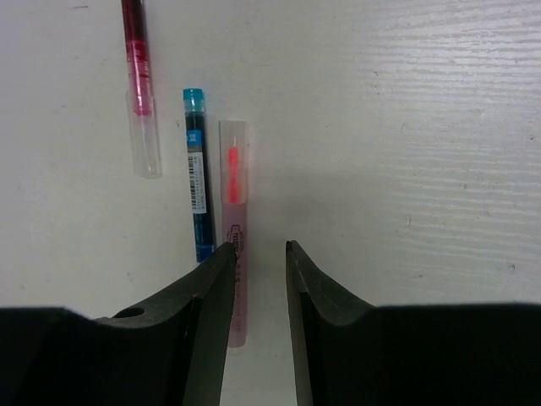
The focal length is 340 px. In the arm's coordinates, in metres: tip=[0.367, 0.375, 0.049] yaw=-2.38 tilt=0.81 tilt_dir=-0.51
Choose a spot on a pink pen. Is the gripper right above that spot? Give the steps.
Pink pen: at (235, 211)
Going straight down, the gripper lands at: (271, 241)
Gap right in the picture ≈ -0.017 m
Gap up in the picture ≈ 0.014 m
Picture right, in the arm's axes = (cos(yaw), sin(yaw)) = (cos(-2.38), sin(-2.38)) = (-0.724, -0.690)
Picture up, in the arm's axes = (-sin(yaw), cos(yaw)) = (0.690, -0.724)
Move = gap right × picture right + gap up × picture up = -0.017 × (-0.724, -0.690) + 0.014 × (0.690, -0.724) = (0.022, 0.002) m
Target = tip + move = (0.367, 0.375) + (0.022, 0.002) = (0.389, 0.377) m
Distance to move = √(0.022² + 0.002²) = 0.022 m
Lined up (within 0.02 m)? 0.022 ≥ 0.02, so no
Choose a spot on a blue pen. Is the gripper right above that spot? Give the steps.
Blue pen: at (199, 177)
Going straight down, the gripper lands at: (271, 241)
Gap right in the picture ≈ -0.035 m
Gap up in the picture ≈ 0.032 m
Picture right, in the arm's axes = (cos(yaw), sin(yaw)) = (cos(-2.38), sin(-2.38)) = (-0.724, -0.690)
Picture up, in the arm's axes = (-sin(yaw), cos(yaw)) = (0.690, -0.724)
Move = gap right × picture right + gap up × picture up = -0.035 × (-0.724, -0.690) + 0.032 × (0.690, -0.724) = (0.047, 0.001) m
Target = tip + move = (0.367, 0.375) + (0.047, 0.001) = (0.414, 0.376) m
Distance to move = √(0.047² + 0.001²) = 0.047 m
Lined up (within 0.02 m)? 0.047 ≥ 0.02, so no
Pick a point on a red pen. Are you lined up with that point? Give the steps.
Red pen: at (136, 76)
Going straight down, the gripper lands at: (271, 241)
Gap right in the picture ≈ -0.066 m
Gap up in the picture ≈ 0.082 m
Picture right, in the arm's axes = (cos(yaw), sin(yaw)) = (cos(-2.38), sin(-2.38)) = (-0.724, -0.690)
Picture up, in the arm's axes = (-sin(yaw), cos(yaw)) = (0.690, -0.724)
Move = gap right × picture right + gap up × picture up = -0.066 × (-0.724, -0.690) + 0.082 × (0.690, -0.724) = (0.104, -0.014) m
Target = tip + move = (0.367, 0.375) + (0.104, -0.014) = (0.471, 0.361) m
Distance to move = √(0.104² + (-0.014)²) = 0.105 m
Lined up (within 0.02 m)? 0.105 ≥ 0.02, so no
